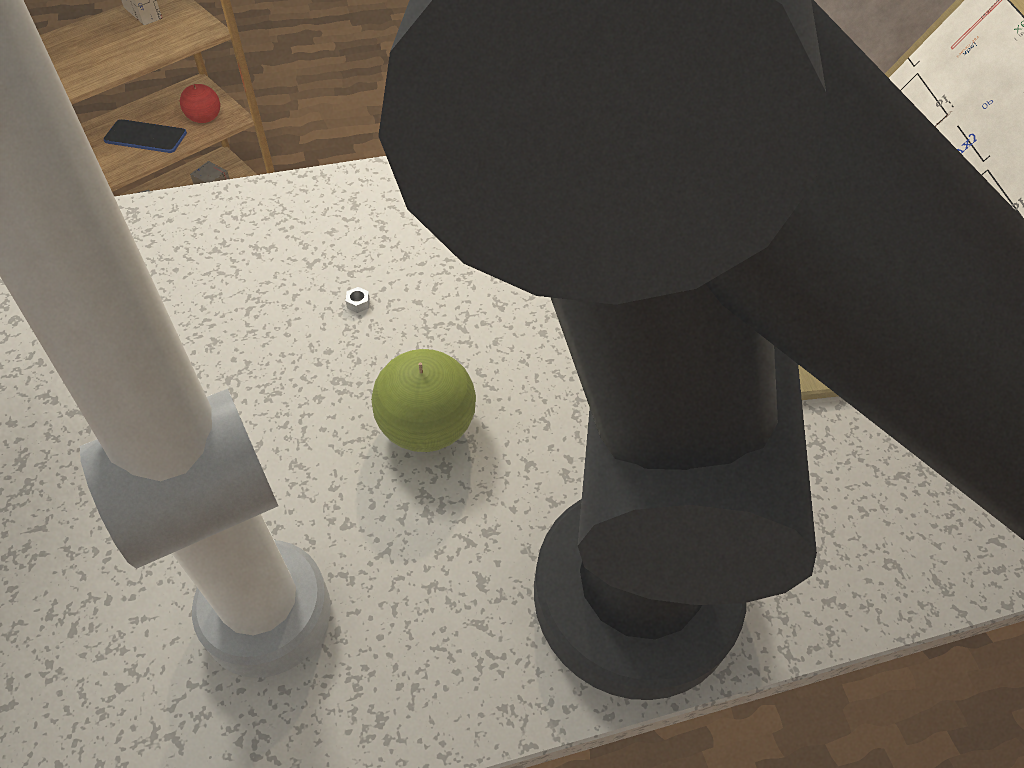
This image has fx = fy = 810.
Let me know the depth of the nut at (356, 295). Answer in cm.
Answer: 72.5 centimetres.
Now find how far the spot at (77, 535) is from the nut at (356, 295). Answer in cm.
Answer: 29.2 centimetres.
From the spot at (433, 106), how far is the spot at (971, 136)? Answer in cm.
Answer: 69.4 centimetres.
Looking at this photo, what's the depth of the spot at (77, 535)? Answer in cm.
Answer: 58.9 centimetres.
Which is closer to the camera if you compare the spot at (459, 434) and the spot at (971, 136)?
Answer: The spot at (459, 434).
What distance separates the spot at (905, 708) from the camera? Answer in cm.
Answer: 129.0 centimetres.
